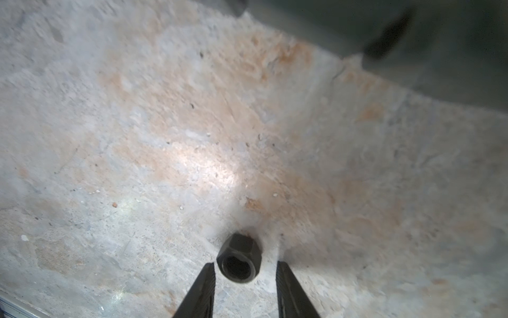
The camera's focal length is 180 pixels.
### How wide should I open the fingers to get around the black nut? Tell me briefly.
Approximately 2.2 cm.

